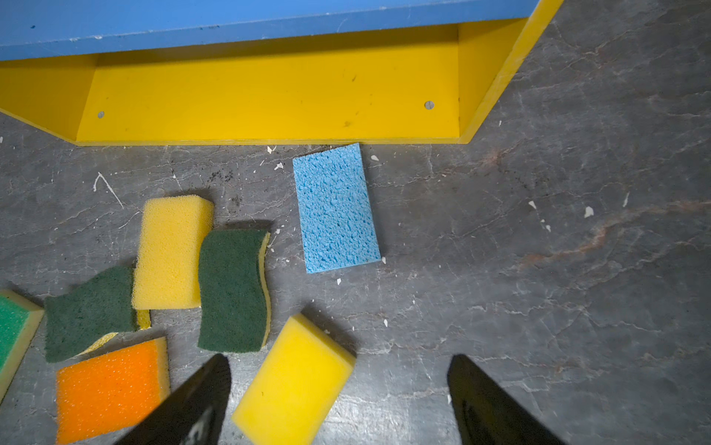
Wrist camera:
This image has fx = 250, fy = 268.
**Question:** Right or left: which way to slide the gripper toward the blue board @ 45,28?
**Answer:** The blue board @ 45,28 lies to the gripper's left.

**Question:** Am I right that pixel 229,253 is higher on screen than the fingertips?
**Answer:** Yes.

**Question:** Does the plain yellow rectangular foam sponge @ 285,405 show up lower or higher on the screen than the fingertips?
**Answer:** The plain yellow rectangular foam sponge @ 285,405 is lower in the shot.

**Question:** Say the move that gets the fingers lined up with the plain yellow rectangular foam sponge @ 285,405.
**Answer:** Aiming the tool tip at the plain yellow rectangular foam sponge @ 285,405 without moving forward requires 0.045 m to the left and 0.142 m down.

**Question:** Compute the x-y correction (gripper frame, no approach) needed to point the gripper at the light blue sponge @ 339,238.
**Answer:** The in-plane displacement from the gripper axis to the light blue sponge @ 339,238 amounts to 0.002 m to the right and 0.040 m down.

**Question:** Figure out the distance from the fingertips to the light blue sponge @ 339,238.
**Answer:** Distance from the claw tips to the light blue sponge @ 339,238 is estimated at 0.163 m.

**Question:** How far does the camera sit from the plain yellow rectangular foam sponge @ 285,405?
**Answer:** From the viewpoint of this photo, the plain yellow rectangular foam sponge @ 285,405 is 0.217 m away.

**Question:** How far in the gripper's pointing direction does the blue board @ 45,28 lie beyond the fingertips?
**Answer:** Ignoring sideways offset, the blue board @ 45,28 is ahead of the fingertips along the approach axis by 0.164 m.

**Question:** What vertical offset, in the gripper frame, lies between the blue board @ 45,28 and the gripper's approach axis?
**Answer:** According to the wrist camera, the blue board @ 45,28 sits relative to the claw's center line at 0.125 m up.

